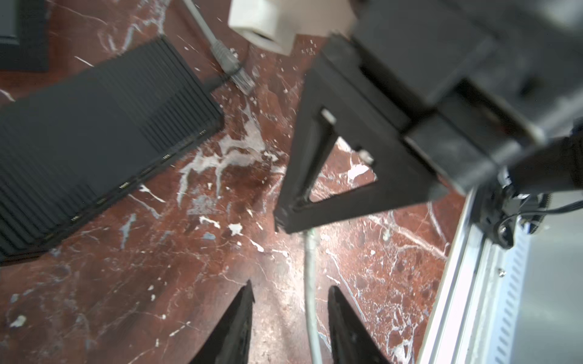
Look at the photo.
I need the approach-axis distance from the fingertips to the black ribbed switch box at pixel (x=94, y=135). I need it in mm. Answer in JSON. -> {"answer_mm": 59}
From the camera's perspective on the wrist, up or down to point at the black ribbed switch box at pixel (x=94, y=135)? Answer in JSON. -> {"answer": "up"}
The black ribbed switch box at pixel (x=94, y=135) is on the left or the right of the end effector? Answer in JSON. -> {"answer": "left"}
